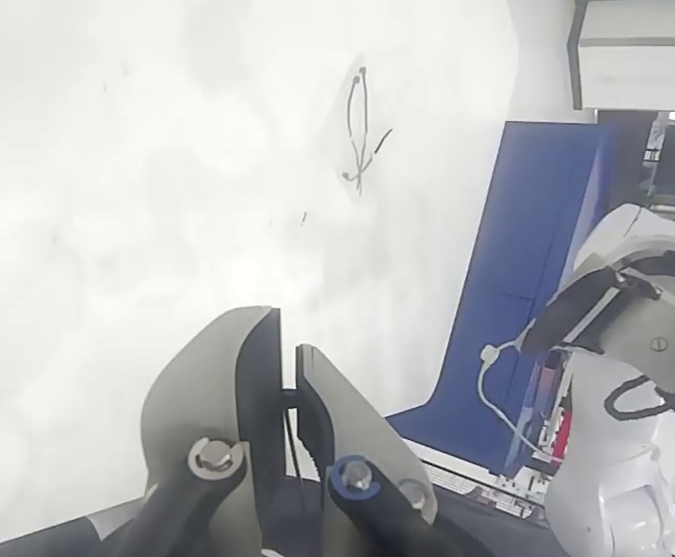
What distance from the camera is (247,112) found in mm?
325

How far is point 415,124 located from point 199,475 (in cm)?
52.0

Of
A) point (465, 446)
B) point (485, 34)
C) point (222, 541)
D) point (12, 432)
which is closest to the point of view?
point (222, 541)

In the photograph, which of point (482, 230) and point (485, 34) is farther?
point (482, 230)

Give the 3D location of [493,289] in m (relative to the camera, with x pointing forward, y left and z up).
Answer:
(0.893, -0.277, -0.022)

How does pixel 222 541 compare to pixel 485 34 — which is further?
pixel 485 34

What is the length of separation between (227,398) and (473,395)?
84.2cm

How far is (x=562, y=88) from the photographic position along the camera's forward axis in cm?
460.0

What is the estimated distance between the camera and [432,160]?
61.1 centimetres

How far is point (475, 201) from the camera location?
2.629ft

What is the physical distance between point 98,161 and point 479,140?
24.64 inches

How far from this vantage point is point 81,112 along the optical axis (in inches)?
8.93

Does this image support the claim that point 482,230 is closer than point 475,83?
No

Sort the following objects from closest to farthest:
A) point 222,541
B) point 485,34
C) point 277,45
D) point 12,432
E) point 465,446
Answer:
point 222,541 < point 12,432 < point 277,45 < point 485,34 < point 465,446

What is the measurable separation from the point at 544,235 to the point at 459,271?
18.7 centimetres

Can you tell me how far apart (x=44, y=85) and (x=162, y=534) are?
21.3 cm

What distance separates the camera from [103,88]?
9.26 inches

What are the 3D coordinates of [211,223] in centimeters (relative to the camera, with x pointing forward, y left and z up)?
(31.2, 8.1, 3.5)

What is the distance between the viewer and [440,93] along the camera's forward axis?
594 mm

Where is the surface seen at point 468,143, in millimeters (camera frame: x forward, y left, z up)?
(720, -182, 185)

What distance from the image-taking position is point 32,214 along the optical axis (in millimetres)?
213

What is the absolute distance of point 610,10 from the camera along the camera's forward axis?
4.40 m

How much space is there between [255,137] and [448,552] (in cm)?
30.6
